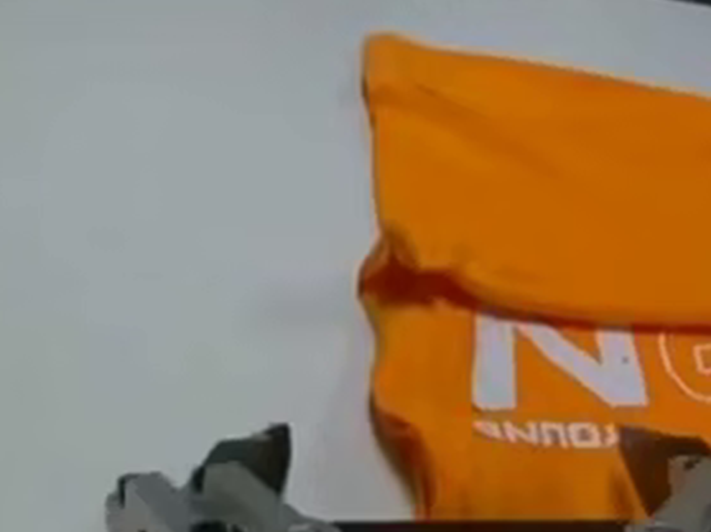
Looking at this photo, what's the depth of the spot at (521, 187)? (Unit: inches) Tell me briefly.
The depth of the spot at (521, 187) is 14.0 inches.
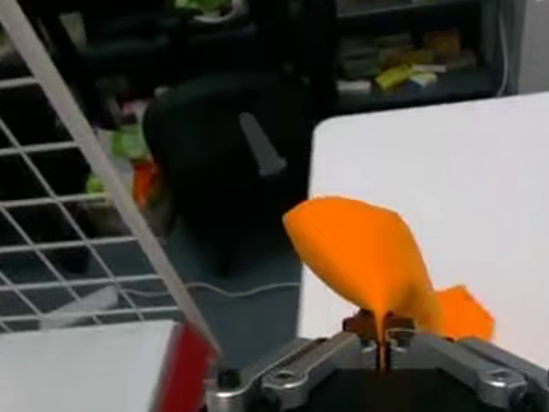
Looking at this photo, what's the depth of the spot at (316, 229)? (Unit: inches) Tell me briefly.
The depth of the spot at (316, 229) is 10.2 inches.
